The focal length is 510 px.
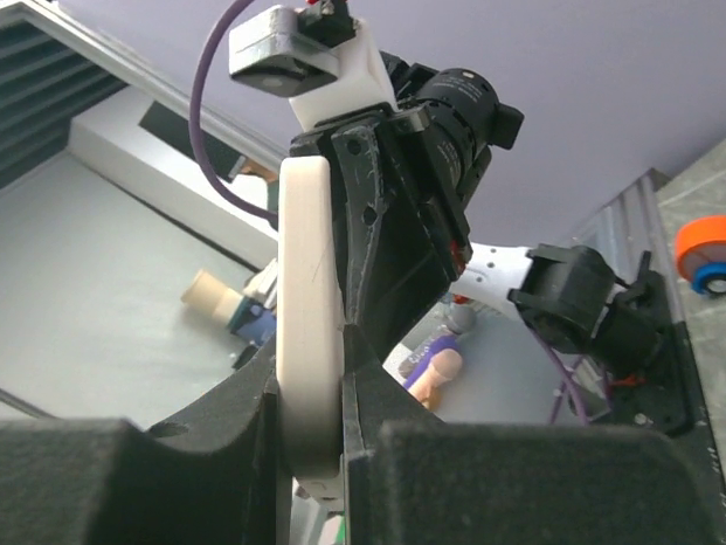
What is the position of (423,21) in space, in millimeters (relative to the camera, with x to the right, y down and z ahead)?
(77, -320, 646)

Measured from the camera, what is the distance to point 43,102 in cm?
309.0

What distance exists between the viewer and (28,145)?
313.3 cm

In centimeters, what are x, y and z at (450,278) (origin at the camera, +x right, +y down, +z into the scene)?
(4.7, 0.3, 27.4)

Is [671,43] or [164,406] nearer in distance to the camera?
[671,43]

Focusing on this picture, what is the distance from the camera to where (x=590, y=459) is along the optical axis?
33 mm

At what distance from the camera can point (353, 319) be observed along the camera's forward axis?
23.7 cm

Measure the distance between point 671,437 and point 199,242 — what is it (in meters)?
3.393

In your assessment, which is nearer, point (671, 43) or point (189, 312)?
point (671, 43)

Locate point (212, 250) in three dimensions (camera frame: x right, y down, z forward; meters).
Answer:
(-1.058, -0.151, 3.506)

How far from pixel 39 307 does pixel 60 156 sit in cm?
124.5

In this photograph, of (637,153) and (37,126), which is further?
(37,126)

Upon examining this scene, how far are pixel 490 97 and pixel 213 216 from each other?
3353mm

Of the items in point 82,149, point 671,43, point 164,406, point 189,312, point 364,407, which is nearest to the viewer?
point 364,407

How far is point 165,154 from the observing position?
135.71 inches

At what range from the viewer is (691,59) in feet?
1.950

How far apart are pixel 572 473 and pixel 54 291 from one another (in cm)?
334.8

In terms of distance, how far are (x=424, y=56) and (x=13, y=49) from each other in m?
3.050

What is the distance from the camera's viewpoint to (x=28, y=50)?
290.5cm

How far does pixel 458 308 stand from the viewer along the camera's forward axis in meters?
0.923

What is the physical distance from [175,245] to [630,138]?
318.2 cm

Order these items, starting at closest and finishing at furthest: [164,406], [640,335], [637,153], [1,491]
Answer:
[1,491], [640,335], [637,153], [164,406]

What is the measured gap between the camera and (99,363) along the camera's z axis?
272.8 centimetres
